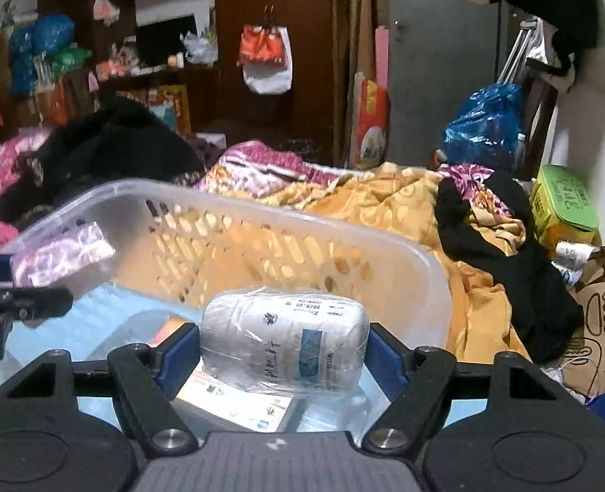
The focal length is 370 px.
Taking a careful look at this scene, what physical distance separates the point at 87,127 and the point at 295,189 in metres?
0.85

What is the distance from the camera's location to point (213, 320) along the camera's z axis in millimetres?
135

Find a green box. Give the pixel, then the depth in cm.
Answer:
(562,204), 83.0 cm

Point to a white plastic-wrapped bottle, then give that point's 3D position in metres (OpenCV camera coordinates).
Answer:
(287, 344), at (-0.005, 0.035, 0.128)

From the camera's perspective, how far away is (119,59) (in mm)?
2468

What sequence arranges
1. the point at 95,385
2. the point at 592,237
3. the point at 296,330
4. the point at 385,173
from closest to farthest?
the point at 95,385, the point at 296,330, the point at 592,237, the point at 385,173

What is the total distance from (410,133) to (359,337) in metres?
2.53

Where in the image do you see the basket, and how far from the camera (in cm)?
[429, 278], 19.5 cm

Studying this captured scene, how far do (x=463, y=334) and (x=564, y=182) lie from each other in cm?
65.9

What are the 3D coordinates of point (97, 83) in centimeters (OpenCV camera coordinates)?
(-165.0, -132.9, 246.3)

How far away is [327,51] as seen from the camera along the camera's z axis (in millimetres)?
2015

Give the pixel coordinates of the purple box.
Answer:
(64, 253)

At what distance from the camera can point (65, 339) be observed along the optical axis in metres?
0.30

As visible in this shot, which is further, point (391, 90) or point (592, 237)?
point (391, 90)

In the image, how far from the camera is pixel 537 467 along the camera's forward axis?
0.04 meters

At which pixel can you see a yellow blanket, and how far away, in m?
(385, 209), 1.004 m

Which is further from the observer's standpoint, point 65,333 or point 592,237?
point 592,237

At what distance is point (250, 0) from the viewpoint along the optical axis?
1937 millimetres

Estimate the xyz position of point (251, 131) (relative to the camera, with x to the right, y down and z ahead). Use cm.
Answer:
(-34.4, -78.4, 243.3)

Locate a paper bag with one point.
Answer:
(603,322)

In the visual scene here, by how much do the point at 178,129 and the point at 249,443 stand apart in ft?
8.89

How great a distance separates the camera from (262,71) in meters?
2.13

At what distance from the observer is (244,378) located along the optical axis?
13.1 cm
